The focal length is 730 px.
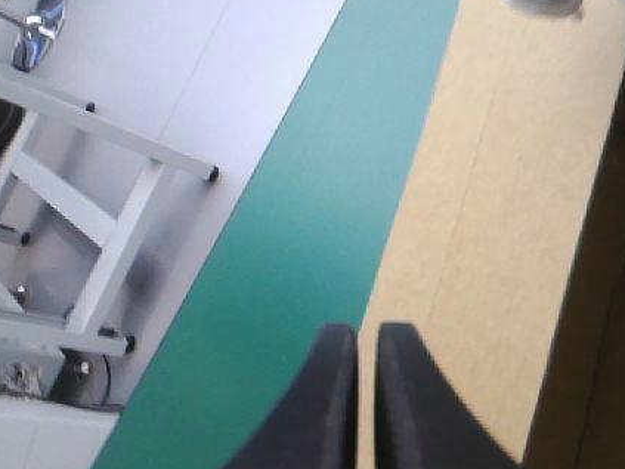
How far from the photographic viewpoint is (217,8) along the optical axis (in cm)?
214.7

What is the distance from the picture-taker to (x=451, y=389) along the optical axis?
0.311 feet

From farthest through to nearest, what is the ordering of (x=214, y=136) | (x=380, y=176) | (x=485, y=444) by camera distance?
(x=214, y=136)
(x=380, y=176)
(x=485, y=444)

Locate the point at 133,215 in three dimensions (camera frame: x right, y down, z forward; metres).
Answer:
(-0.447, -0.050, 1.881)

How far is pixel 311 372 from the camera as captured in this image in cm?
10.0

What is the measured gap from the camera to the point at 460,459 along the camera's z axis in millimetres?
79

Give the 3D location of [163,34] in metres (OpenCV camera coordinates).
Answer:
(-0.470, -0.632, 2.320)

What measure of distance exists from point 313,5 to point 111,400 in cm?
112.9

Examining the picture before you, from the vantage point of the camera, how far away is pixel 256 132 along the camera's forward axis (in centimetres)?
183.8

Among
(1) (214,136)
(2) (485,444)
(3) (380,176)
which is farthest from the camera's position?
(1) (214,136)

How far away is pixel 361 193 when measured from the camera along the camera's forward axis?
0.595m

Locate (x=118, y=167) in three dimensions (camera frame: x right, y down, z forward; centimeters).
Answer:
(-57.4, -20.1, 222.7)

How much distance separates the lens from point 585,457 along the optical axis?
39.4 centimetres

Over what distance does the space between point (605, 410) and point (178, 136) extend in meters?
1.809

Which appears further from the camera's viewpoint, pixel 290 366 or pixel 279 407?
pixel 290 366

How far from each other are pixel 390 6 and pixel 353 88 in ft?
0.260

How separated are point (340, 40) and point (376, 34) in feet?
0.143

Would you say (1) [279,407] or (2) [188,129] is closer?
(1) [279,407]

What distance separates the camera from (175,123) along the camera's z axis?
6.939 ft

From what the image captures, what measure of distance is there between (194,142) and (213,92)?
150mm

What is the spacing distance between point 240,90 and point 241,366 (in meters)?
1.402

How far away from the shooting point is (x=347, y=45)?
657mm

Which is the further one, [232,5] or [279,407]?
[232,5]
